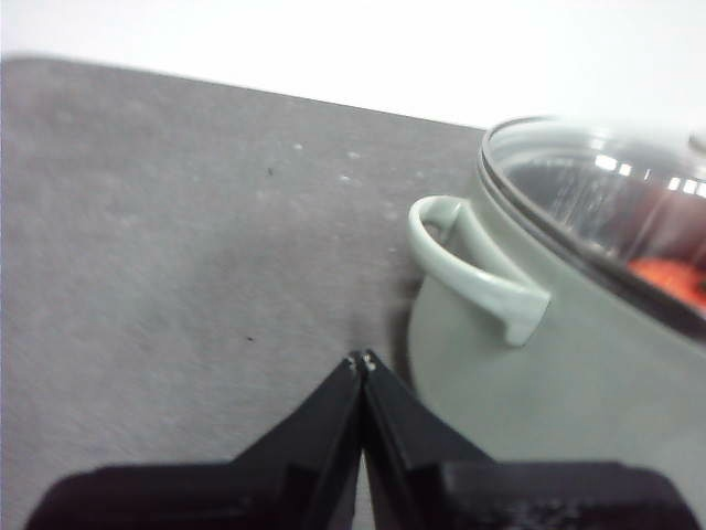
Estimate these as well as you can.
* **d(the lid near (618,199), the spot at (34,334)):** 13.7 inches
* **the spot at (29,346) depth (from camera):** 10.1 inches
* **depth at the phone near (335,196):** no phone in this image
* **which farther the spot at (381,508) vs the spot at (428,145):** the spot at (428,145)
